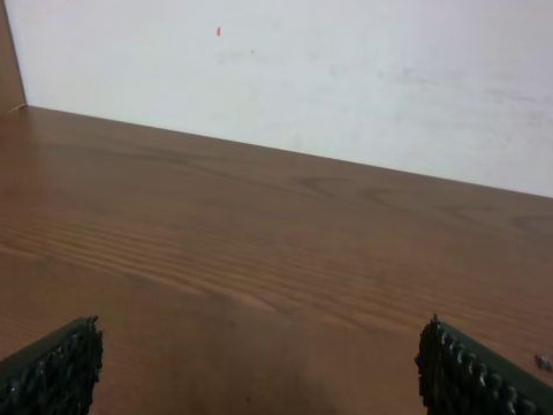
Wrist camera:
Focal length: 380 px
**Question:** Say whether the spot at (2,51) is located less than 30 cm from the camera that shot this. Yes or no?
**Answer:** no

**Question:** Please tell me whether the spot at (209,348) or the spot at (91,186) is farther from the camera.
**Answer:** the spot at (91,186)

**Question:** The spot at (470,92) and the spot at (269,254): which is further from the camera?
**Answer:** the spot at (470,92)

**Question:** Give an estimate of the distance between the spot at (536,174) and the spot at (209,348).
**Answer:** 56 cm

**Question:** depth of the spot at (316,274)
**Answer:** 37 cm

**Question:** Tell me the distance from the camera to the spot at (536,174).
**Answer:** 58 cm

